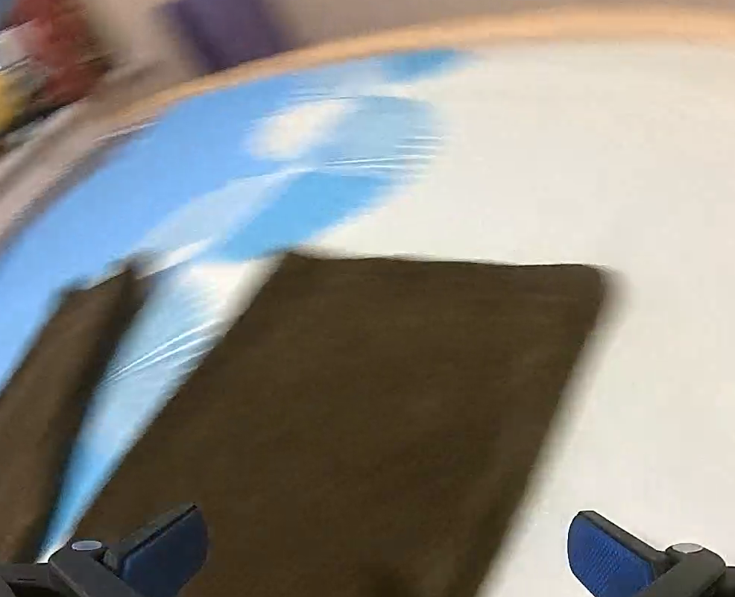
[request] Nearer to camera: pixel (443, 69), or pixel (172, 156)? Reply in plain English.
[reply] Out of pixel (443, 69) and pixel (172, 156), closest to the camera is pixel (443, 69).
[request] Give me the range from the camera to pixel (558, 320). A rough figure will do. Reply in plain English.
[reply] Pixel (558, 320) lies at roughly 0.25 m from the camera.
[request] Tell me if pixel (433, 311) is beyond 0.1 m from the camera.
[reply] yes
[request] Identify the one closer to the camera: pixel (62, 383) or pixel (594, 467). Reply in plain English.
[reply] Comparing pixel (62, 383) with pixel (594, 467), the nearer to the camera is pixel (594, 467).
